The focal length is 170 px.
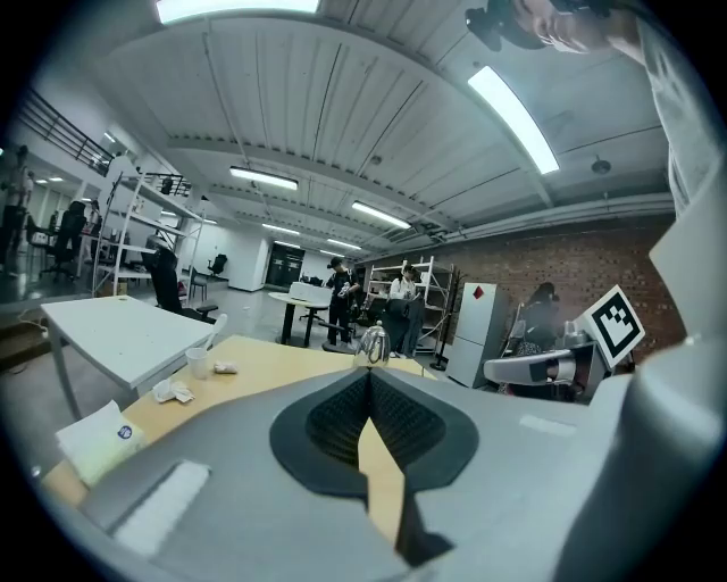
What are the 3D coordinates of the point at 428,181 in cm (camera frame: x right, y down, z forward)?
(95.5, -158.7, 228.0)

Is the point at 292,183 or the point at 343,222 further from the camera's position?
the point at 343,222

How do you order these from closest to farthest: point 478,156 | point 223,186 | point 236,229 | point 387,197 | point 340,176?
point 478,156 < point 340,176 < point 387,197 < point 223,186 < point 236,229

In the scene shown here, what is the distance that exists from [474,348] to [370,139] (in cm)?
305.0

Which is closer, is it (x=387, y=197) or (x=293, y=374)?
(x=293, y=374)

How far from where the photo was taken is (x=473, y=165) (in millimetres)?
1702

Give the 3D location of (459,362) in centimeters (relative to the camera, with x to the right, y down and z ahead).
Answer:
(138.4, 113.0, 222.8)

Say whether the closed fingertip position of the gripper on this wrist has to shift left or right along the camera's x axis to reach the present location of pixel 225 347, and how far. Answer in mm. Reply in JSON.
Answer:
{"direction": "left", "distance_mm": 593}

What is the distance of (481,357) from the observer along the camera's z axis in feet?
6.421

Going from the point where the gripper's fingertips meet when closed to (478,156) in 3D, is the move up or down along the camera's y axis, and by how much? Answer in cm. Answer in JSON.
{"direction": "up", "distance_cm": 159.8}

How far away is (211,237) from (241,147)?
4.678 meters

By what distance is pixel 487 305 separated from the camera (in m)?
2.037

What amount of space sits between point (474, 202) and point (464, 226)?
34.62 inches

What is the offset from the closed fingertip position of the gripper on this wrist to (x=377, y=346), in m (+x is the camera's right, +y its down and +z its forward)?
(0.040, 0.189, 0.554)

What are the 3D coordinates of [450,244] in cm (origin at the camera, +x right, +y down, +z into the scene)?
(191.7, -92.7, 360.2)

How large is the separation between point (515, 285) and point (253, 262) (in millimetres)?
6768

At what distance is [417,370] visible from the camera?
0.830 m

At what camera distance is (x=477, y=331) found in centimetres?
208.8

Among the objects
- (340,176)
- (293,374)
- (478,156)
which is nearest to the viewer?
(293,374)

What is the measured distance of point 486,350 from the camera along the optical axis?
79.04 inches

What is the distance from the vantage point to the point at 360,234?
5.172 m

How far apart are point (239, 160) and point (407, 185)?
297.4 centimetres

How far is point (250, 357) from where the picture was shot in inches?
22.65

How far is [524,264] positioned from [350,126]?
10.122 ft

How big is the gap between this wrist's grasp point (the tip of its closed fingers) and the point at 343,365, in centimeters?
70.3

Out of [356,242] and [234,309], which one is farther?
[356,242]

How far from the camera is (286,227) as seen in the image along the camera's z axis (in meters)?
4.894
